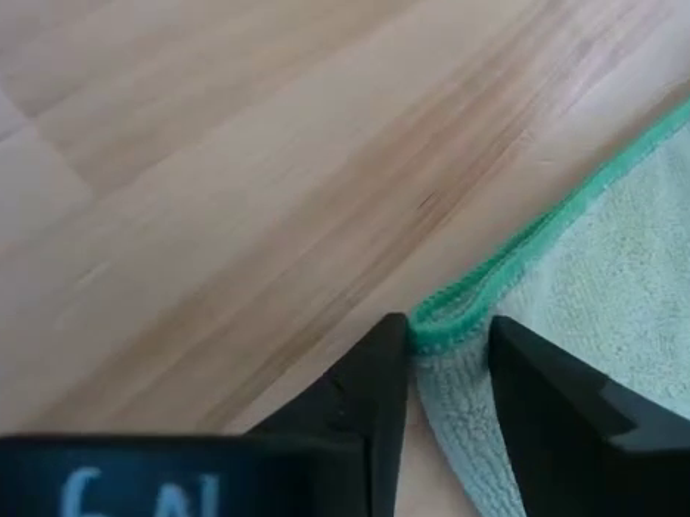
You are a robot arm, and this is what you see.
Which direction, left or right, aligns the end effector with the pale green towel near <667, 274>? right
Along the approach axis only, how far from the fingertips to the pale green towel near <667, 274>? roughly 0.039 meters
